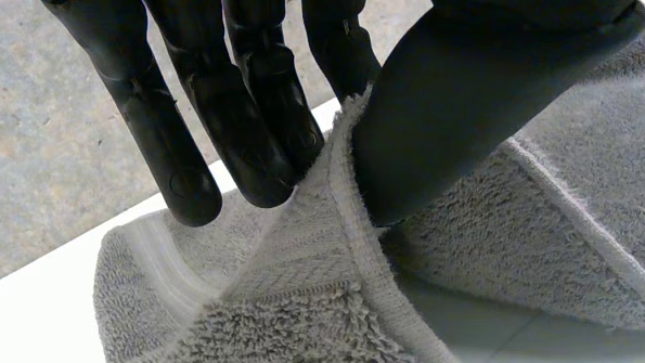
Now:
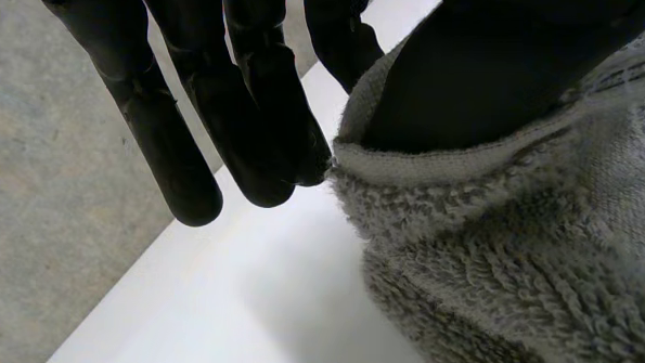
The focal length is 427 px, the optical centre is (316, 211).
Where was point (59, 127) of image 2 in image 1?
[51, 116]
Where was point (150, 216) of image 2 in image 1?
[100, 205]
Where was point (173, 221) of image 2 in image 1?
[117, 216]
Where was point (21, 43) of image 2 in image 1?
[46, 47]
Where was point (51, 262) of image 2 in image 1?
[4, 218]
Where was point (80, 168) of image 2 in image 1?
[57, 152]
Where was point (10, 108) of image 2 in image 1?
[18, 91]
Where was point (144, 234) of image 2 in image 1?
[90, 219]
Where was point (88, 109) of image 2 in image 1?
[80, 110]
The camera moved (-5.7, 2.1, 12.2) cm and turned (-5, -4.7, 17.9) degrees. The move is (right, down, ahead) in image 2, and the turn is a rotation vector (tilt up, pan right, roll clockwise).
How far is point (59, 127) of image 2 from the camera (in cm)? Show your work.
In image 1: (51, 116)
Lens distortion: small
Corrected for the turn = (51, 116) rotated by (5, 4.7, -17.9) degrees = (72, 161)
Parallax in y = 161 − 127 = 34 px
Pixels from centre = 161 − 211 = -50 px
Depth = (focal length × move down − pixels from centre × move ahead) ÷ parallax = (427 × 2.1 − (-50) × 12.2) ÷ 34 = (896.7 − (-610)) ÷ 34 = 1506.7 ÷ 34 = 44.3 cm
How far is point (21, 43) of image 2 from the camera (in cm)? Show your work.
In image 1: (46, 47)
Lens distortion: small
Corrected for the turn = (46, 47) rotated by (5, 4.7, -17.9) degrees = (44, 98)
Parallax in y = 98 − 43 = 55 px
Pixels from centre = 98 − 211 = -113 px
Depth = (focal length × move down − pixels from centre × move ahead) ÷ parallax = (427 × 2.1 − (-113) × 12.2) ÷ 55 = (896.7 − (-1378.6)) ÷ 55 = 2275.3 ÷ 55 = 41.4 cm
